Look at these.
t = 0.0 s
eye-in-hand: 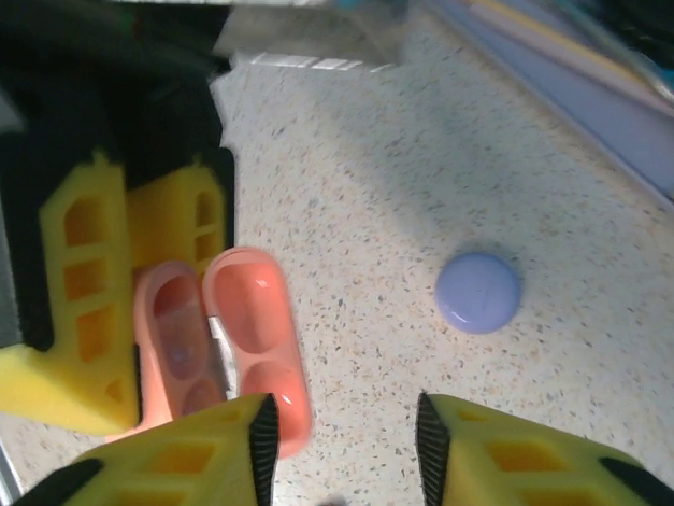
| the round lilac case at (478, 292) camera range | 24.4 cm |
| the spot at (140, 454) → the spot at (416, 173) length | 25.3 cm |
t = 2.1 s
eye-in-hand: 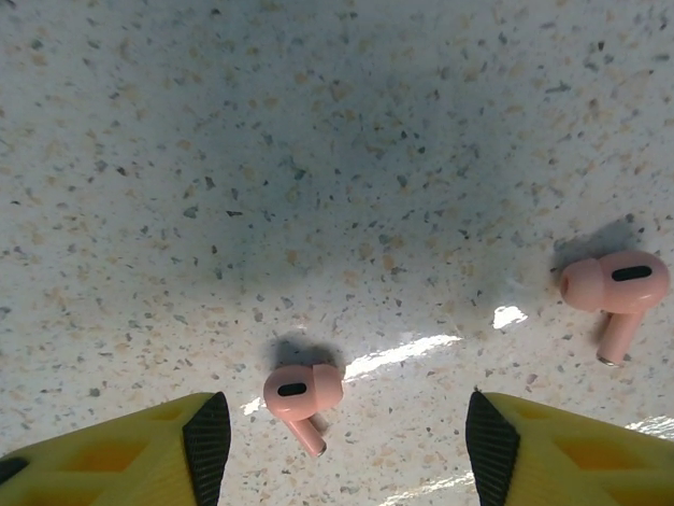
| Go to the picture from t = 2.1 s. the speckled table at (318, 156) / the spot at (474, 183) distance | 4.0 cm |
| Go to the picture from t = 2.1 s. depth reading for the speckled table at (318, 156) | 10.7 cm |
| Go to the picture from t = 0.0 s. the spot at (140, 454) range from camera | 6.5 cm |
